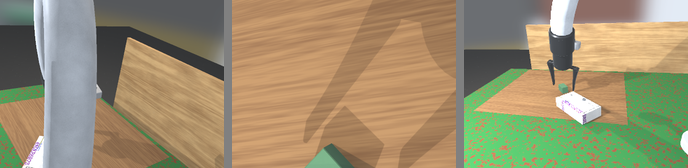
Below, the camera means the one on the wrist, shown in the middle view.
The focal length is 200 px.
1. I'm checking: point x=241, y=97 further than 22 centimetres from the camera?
No.
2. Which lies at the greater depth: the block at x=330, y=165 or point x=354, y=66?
Point x=354, y=66.
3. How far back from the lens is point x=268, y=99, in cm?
About 16.9 centimetres.
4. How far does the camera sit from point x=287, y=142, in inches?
About 6.3 inches.
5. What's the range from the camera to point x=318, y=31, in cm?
About 17.1 centimetres.
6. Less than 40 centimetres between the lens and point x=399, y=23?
Yes.
